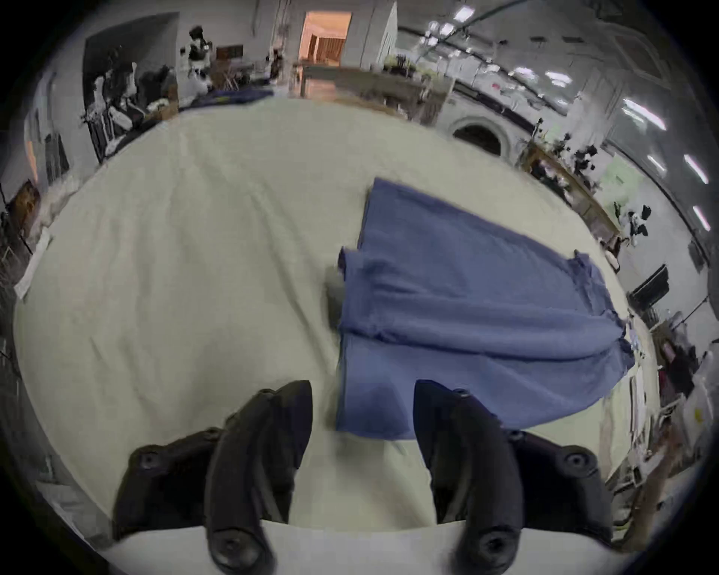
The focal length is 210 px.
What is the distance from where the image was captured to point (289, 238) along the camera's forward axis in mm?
183

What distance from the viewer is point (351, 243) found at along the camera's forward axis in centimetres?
19.7

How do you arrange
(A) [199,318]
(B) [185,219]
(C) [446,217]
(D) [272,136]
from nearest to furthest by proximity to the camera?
(A) [199,318]
(B) [185,219]
(C) [446,217]
(D) [272,136]

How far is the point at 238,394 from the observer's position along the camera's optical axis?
0.111 metres

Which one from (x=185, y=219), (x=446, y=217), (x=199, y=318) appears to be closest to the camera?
(x=199, y=318)

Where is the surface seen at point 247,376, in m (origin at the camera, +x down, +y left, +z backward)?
(0.058, 0.073, -0.119)

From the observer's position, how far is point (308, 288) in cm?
16.1

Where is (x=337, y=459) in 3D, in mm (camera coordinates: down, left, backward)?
(107, 14, -105)

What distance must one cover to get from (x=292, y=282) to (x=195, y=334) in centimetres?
8.5

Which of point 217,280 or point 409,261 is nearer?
point 217,280

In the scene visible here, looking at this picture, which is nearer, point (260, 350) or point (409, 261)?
point (260, 350)

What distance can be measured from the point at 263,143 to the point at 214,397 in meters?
0.360

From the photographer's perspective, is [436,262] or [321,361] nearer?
[321,361]

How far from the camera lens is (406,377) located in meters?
0.139

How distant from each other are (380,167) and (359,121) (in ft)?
0.935

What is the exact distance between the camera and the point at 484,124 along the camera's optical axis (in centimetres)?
83.2

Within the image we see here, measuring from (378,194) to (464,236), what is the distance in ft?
0.376

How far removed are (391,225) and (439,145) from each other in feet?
1.505

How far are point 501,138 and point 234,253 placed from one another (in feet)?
4.782

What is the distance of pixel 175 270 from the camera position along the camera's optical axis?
5.49 inches

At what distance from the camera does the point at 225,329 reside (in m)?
0.130

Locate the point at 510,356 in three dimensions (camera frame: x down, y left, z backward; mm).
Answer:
(64, -141, -161)

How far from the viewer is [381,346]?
0.484 ft
